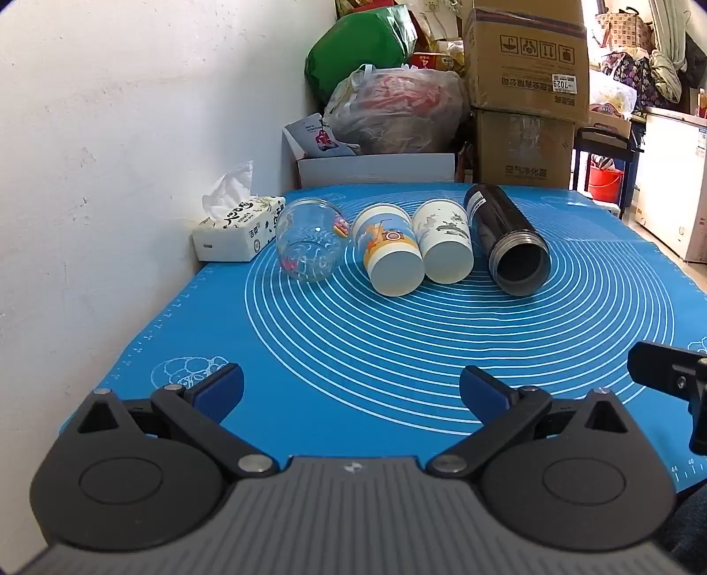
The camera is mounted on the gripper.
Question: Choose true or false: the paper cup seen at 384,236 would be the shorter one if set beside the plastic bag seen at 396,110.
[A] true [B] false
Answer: [A] true

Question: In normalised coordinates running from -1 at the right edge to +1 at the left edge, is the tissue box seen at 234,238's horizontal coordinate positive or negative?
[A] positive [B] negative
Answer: [A] positive

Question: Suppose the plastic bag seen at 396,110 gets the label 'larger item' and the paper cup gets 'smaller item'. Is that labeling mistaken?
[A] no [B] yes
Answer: [A] no

